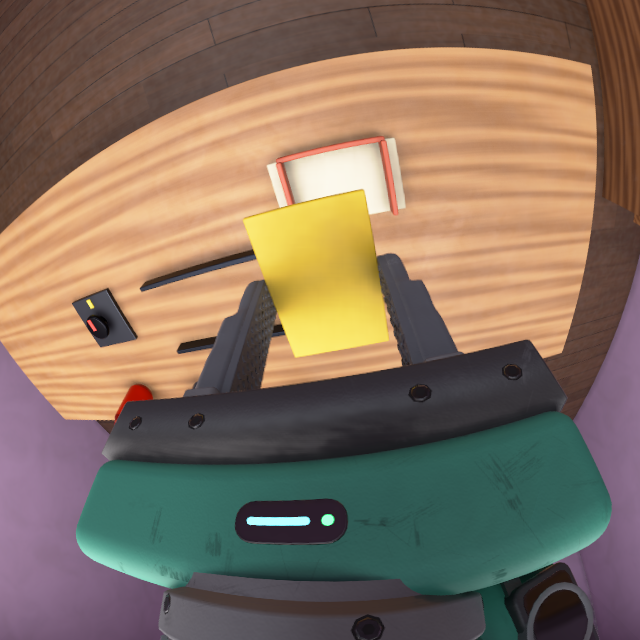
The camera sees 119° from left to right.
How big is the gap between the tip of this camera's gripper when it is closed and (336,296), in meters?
0.009

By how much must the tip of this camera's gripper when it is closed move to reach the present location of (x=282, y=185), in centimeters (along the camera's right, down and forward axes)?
(-4.9, -14.9, 20.5)

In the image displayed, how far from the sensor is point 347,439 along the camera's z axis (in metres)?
0.054

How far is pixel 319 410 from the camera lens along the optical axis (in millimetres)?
61

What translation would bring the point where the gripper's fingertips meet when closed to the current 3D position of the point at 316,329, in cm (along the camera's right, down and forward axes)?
(-0.4, 2.3, 1.3)

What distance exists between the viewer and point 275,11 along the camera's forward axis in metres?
0.689

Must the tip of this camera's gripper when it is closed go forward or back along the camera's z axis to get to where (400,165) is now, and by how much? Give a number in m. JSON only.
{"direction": "forward", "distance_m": 0.212}

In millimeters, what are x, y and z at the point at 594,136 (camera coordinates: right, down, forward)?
(444, -297, 291)

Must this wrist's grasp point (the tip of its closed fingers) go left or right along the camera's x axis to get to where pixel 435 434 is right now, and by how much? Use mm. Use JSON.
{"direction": "right", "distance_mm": 18}

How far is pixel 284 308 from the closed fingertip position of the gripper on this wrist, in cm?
2.4

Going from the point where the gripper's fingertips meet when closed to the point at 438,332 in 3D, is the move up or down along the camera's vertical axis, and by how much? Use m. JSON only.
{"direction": "down", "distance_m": 0.022}

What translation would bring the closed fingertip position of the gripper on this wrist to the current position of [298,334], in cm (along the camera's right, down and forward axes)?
(-1.4, 2.6, 1.5)

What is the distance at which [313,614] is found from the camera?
2.5 cm

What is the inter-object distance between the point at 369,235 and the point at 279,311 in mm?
60

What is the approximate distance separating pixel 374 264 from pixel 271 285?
5.1 cm

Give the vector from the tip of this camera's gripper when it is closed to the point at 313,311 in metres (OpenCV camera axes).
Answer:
(-0.006, 0.013, 0.006)

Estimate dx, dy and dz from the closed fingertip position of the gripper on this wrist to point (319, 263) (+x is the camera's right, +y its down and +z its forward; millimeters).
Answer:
(-2, -9, -10)

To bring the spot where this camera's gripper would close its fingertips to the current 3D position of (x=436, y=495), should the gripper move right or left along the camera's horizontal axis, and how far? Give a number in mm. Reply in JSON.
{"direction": "right", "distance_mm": 16}

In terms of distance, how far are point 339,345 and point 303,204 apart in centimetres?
8.1

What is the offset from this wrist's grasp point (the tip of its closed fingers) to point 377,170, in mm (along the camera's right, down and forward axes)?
(73, -177, 212)
